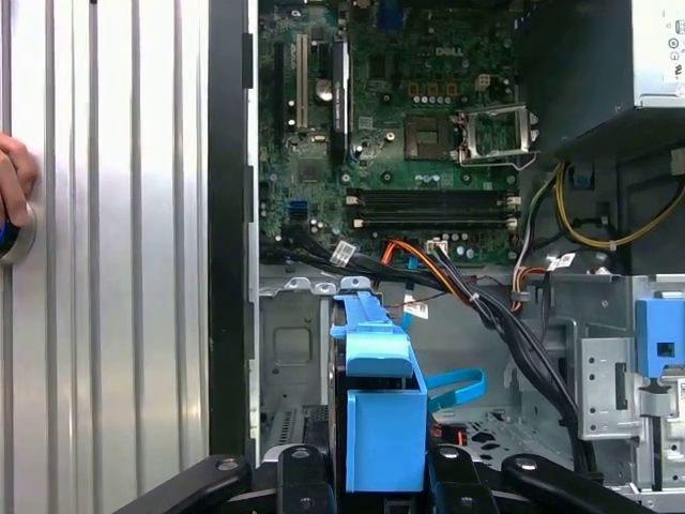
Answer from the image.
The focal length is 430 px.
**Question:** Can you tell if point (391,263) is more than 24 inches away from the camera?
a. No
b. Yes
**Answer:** a

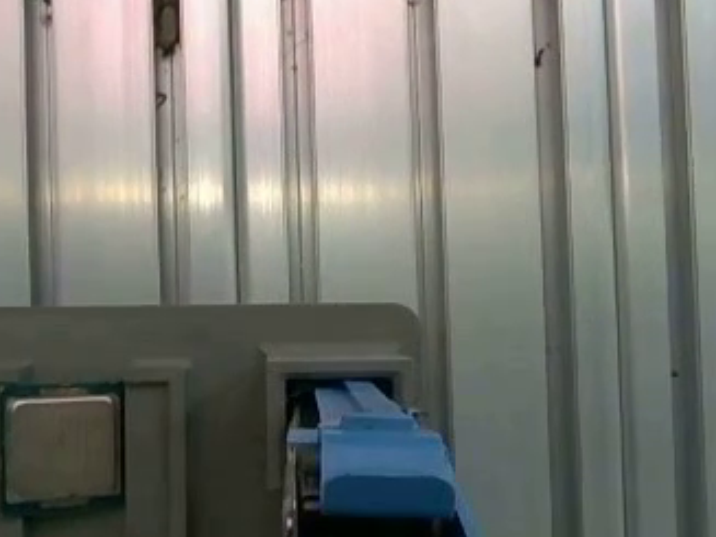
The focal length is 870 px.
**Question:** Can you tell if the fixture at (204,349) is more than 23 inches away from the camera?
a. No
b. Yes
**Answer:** a

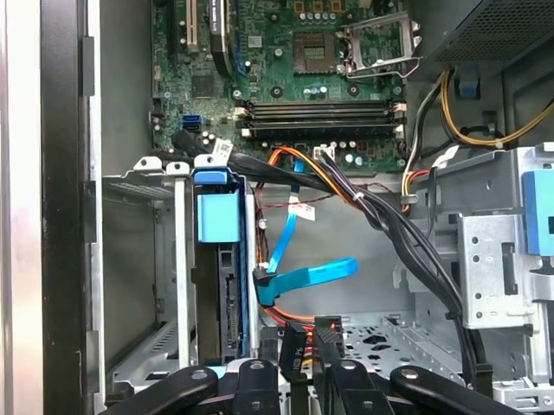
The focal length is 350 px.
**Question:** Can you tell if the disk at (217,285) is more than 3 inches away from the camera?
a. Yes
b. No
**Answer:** a

